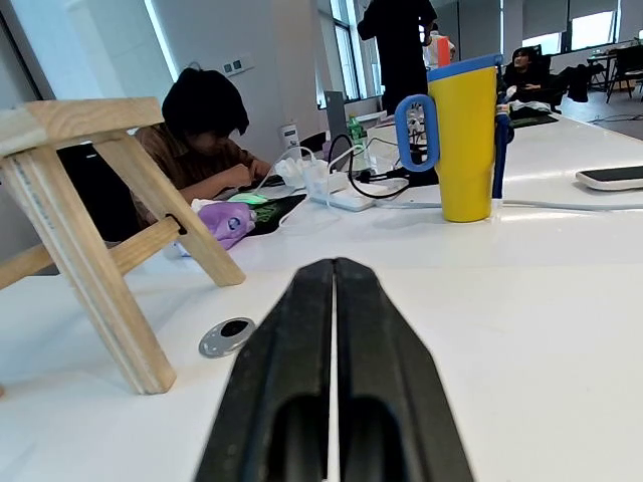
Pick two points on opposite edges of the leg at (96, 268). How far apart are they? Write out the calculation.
True size ≈ 3.7 cm
Opposite edges: (70, 282), (112, 260)
Size in the image = sqrt((112 - 70)^2 + (282 - 260)^2) = 47 px
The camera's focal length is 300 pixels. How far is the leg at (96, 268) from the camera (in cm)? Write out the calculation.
Depth = focal length * true size / size in the image = 300 * 3.7 / 47 = 23.6 cm
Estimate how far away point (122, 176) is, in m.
0.321
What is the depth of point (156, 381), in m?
0.261
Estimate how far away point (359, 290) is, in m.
0.076
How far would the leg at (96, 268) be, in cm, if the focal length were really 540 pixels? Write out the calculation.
Depth = focal length * true size / size in the image = 540 * 3.7 / 47 = 42.5 cm
